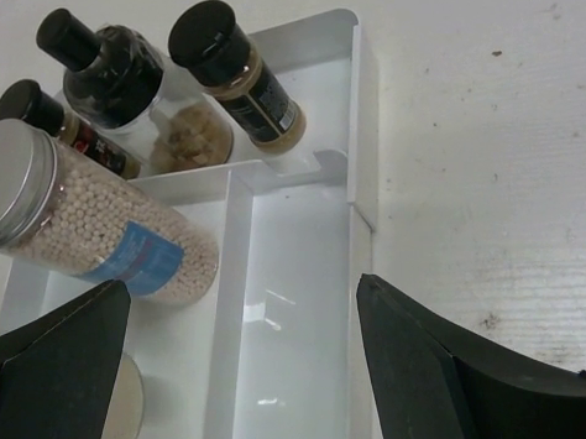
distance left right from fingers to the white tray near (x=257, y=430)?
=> right: 0.5 cm
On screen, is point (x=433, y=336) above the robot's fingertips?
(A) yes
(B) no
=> (B) no
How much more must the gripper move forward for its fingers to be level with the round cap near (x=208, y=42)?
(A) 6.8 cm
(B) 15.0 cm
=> (B) 15.0 cm
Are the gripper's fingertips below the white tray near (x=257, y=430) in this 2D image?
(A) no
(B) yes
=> (A) no
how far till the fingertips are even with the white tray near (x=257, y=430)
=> 0.6 cm
